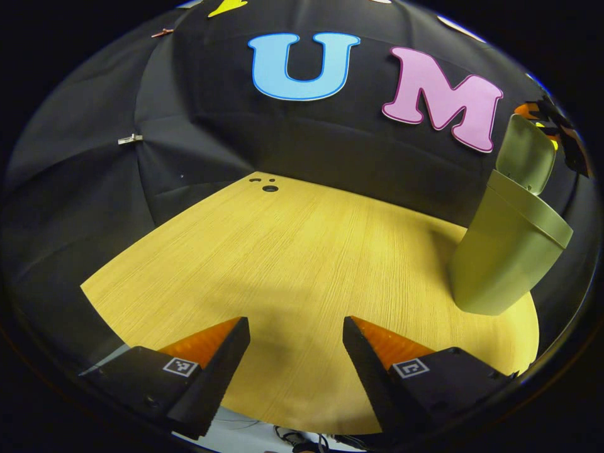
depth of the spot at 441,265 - 16.0 inches
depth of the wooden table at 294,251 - 15.8 inches
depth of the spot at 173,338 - 7.7 inches
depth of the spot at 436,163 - 18.6 inches
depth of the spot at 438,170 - 19.1 inches
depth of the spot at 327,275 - 14.0 inches
